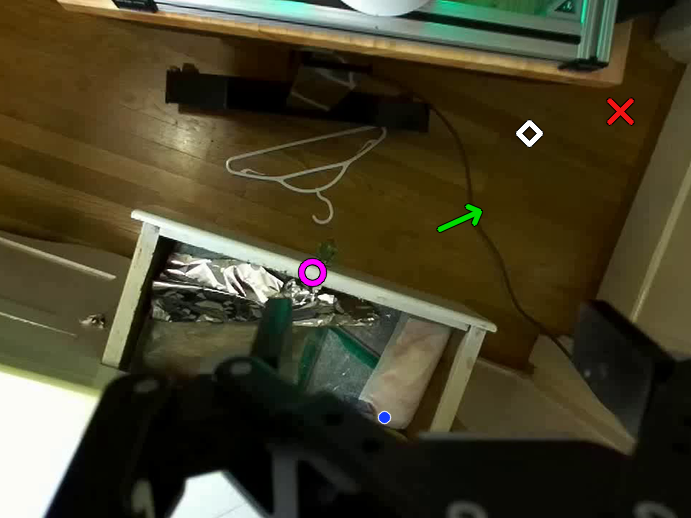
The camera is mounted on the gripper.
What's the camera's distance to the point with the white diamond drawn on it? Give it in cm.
Approx. 143.4 centimetres.
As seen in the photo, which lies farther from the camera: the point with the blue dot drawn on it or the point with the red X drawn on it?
The point with the red X drawn on it.
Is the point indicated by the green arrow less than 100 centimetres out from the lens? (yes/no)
No.
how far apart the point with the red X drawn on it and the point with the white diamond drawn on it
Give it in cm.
Approx. 27.8 centimetres.
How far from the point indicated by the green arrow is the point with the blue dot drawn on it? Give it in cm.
Approx. 86.2 centimetres.
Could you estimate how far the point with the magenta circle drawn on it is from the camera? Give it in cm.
Approx. 62.8 centimetres.
